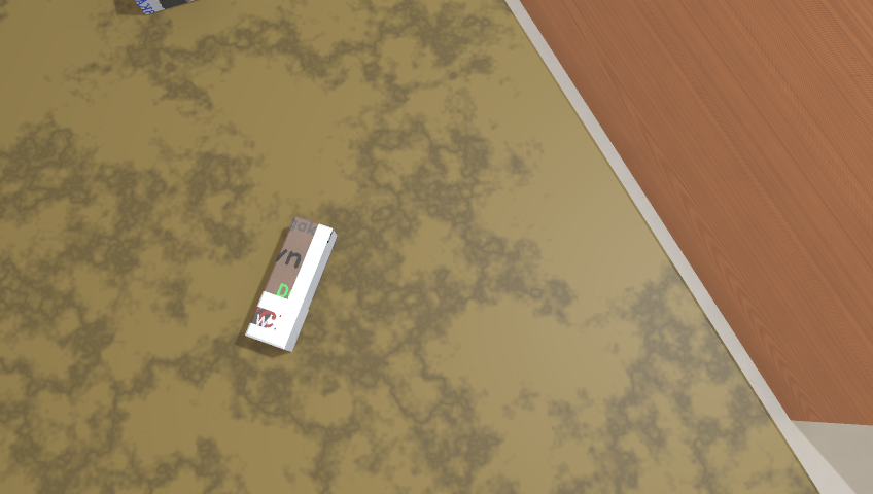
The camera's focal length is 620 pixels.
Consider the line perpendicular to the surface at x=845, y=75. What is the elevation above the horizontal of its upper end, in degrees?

0

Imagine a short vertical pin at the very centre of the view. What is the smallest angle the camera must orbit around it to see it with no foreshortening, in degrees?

76

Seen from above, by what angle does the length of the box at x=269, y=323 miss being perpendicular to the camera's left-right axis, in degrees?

19

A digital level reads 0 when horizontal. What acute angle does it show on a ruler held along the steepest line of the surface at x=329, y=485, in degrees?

0

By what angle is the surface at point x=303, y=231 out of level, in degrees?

0

